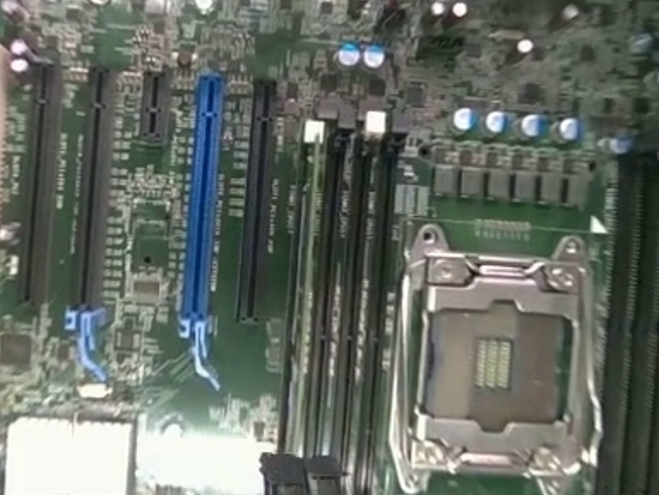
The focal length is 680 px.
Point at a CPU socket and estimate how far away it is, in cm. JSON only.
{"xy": [493, 355], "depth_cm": 26.0}
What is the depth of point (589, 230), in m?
0.26
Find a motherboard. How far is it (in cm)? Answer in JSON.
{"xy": [385, 223], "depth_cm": 25.7}
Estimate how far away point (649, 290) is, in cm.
26.2
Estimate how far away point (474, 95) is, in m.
0.26
